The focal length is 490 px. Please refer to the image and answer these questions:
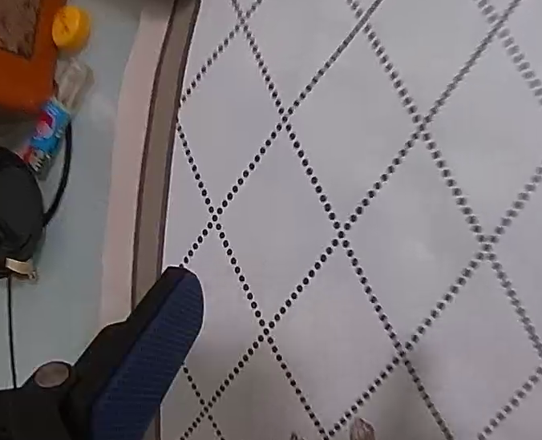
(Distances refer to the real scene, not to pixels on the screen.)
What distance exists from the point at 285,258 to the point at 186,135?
84mm

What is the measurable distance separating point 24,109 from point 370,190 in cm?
22.2

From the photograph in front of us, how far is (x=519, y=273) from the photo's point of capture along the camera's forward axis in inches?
7.65

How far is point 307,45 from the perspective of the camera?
23.3 cm

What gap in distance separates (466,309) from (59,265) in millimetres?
242

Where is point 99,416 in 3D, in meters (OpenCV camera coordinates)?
(-0.031, 0.035, 0.078)

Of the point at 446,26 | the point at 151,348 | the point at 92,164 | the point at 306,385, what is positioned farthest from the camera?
the point at 92,164

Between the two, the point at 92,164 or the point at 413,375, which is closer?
the point at 413,375

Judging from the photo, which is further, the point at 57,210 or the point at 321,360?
the point at 57,210

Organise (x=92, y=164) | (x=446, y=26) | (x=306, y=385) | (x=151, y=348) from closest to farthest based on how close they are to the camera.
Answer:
(x=151, y=348) → (x=446, y=26) → (x=306, y=385) → (x=92, y=164)

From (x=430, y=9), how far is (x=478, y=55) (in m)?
0.03

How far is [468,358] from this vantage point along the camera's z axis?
0.20 meters

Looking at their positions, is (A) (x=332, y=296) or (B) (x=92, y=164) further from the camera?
(B) (x=92, y=164)

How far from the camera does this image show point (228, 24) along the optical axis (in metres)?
0.25

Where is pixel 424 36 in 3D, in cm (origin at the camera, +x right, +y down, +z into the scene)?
(7.0, -8.6, 21.1)

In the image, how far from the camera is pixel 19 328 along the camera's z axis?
31.8 cm

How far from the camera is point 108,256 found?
278 millimetres

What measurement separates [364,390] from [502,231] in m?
0.10

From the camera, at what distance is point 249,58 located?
245 millimetres

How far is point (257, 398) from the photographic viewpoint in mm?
241

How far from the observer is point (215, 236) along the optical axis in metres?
0.25

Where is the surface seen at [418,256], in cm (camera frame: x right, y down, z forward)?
(6.4, 1.7, 21.2)

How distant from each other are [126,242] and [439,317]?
171 millimetres
